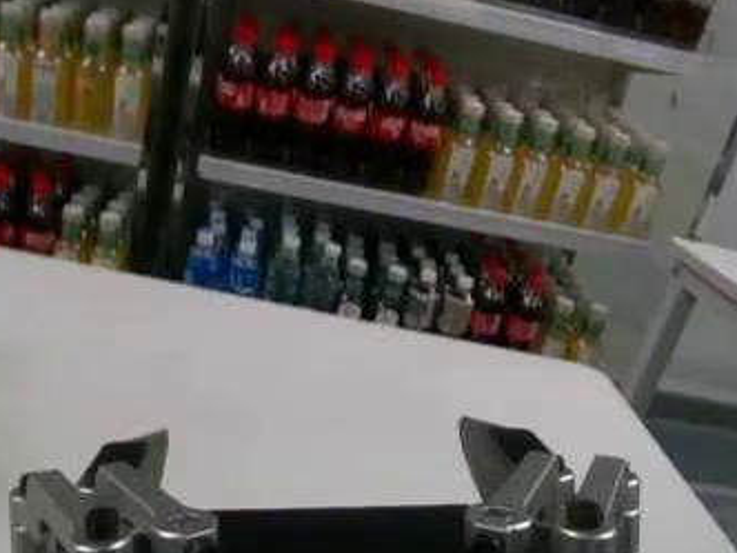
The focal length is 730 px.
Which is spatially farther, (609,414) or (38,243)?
(38,243)

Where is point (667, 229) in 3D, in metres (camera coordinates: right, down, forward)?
(0.577, -0.091, 1.471)

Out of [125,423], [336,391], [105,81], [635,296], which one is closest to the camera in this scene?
[125,423]

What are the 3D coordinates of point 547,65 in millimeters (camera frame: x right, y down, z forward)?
(405, -483, 1709)

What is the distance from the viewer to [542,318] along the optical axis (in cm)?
154.3

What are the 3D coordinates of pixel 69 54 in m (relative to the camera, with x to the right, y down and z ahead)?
(-0.546, -0.406, 1.280)

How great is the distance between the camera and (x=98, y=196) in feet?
4.797

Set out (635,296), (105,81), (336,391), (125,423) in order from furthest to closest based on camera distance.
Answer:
(635,296) → (105,81) → (336,391) → (125,423)

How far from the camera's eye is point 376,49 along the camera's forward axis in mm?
1552

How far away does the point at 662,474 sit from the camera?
0.575 metres

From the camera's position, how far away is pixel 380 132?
1378 mm

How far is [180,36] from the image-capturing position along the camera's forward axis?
46.33 inches

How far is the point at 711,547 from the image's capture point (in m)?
0.504

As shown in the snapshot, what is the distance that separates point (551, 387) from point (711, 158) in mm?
909

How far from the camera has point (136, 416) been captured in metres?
0.467

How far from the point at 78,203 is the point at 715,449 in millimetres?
2076

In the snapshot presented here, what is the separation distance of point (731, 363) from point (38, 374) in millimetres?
2430

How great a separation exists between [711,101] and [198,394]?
1232 mm

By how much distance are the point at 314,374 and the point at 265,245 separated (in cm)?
95.4

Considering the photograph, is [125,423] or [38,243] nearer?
[125,423]

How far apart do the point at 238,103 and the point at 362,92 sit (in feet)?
0.762

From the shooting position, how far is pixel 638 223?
1.501 m

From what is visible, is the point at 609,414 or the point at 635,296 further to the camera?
the point at 635,296
